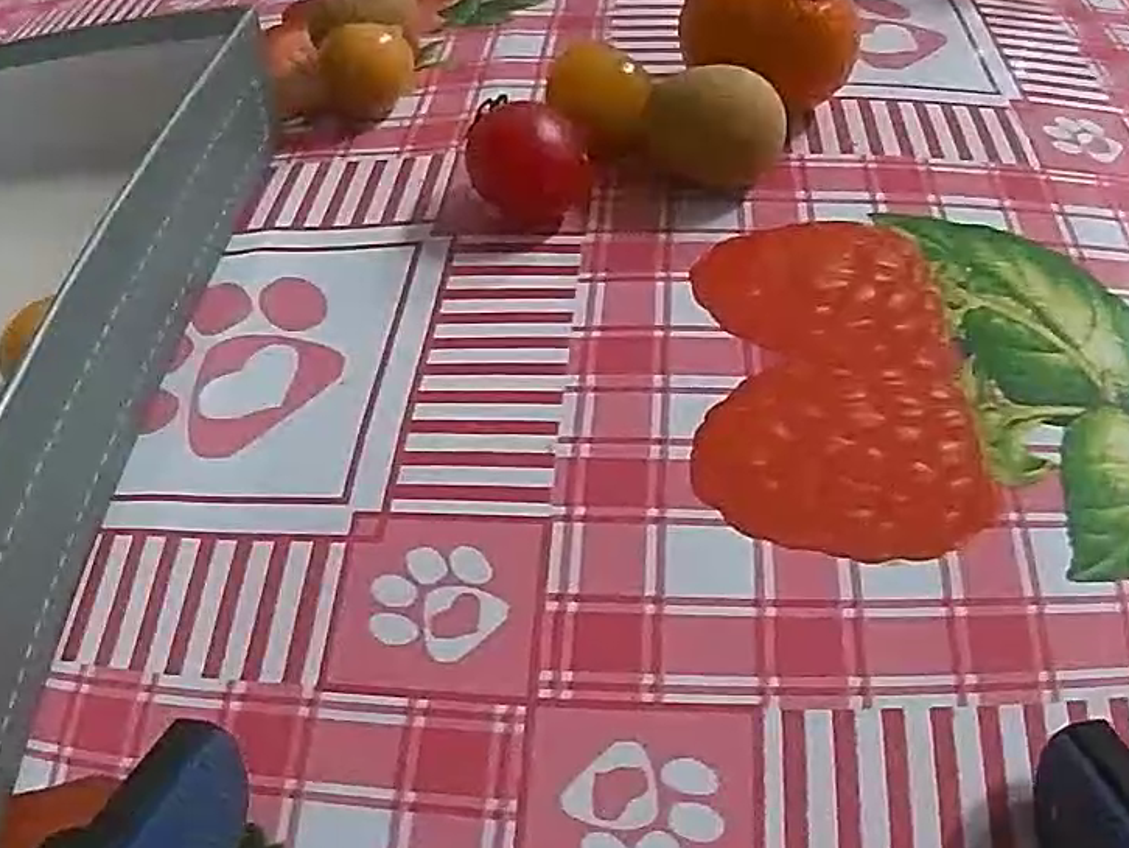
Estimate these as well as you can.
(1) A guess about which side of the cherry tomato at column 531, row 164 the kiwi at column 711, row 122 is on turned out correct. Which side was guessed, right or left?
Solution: right
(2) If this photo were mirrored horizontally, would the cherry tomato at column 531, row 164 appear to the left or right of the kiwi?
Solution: right
